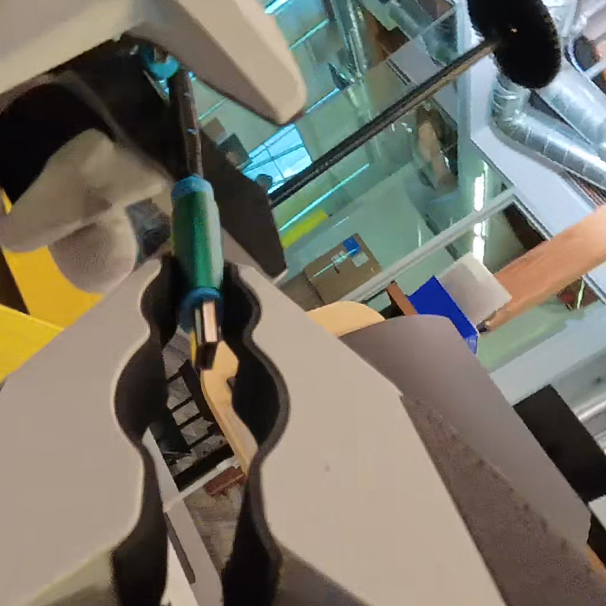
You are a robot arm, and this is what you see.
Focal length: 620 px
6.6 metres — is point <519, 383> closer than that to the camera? Yes
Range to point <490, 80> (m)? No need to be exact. ~4.10 metres
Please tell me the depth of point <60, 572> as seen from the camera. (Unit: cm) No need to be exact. ~6 centimetres
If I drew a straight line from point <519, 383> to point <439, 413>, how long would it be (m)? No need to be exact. ~3.65 metres
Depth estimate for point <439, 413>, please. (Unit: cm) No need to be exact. ~66 centimetres
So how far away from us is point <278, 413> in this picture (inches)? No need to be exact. ~4 inches
